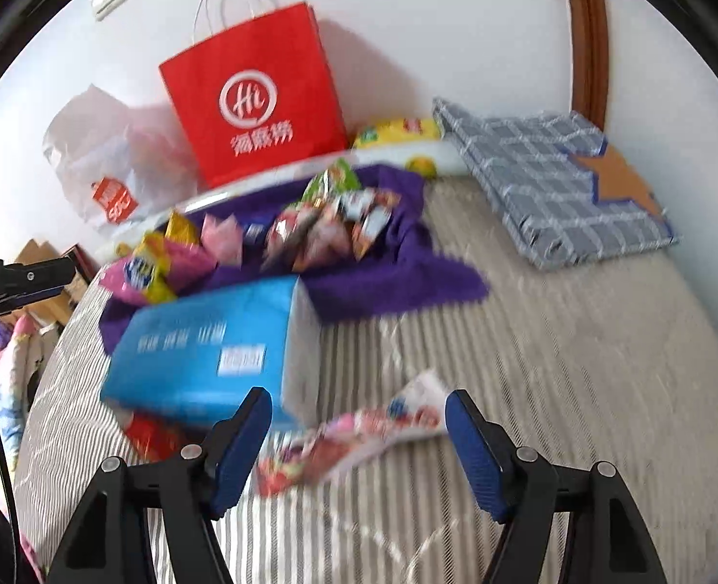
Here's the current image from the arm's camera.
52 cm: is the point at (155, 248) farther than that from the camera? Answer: nope
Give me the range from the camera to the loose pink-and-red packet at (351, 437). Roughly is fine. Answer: 15 cm
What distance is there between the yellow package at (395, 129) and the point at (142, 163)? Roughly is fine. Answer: 40 cm
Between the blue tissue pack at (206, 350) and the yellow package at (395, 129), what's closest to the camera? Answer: the blue tissue pack
